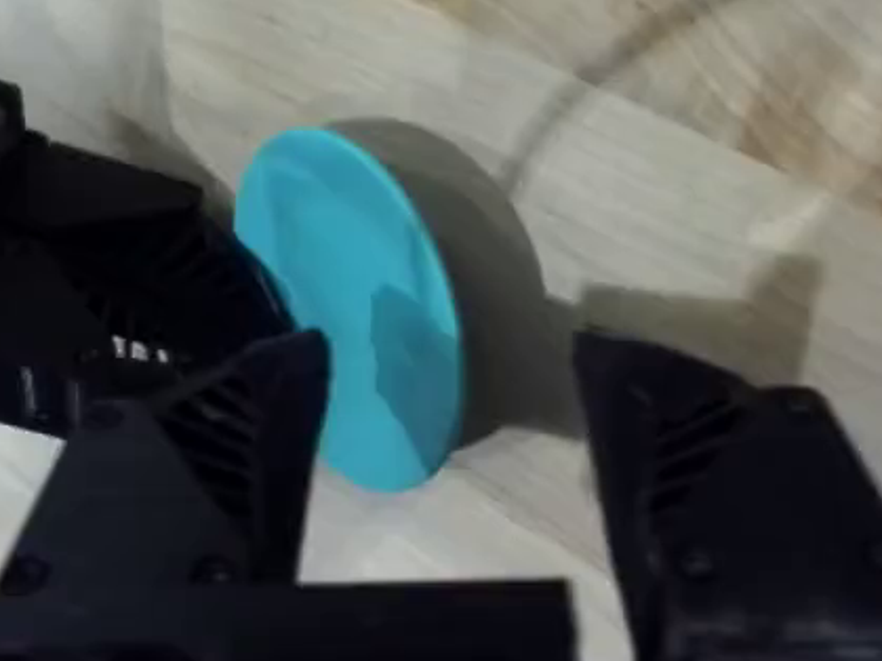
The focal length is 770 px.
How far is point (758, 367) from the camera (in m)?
0.206
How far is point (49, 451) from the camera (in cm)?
37.4
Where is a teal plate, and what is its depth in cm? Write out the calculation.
Position in the image: (333, 230)
Opposite edges: (293, 132), (429, 474)
Apparent span = √((429 − 293)² + (474 − 132)²) = 368 px
Real span ≈ 10.9 cm
Distance = focal length × real span / apparent span = 770 × 10.9 / 368 = 22.8 cm
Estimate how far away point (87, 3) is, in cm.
27.7
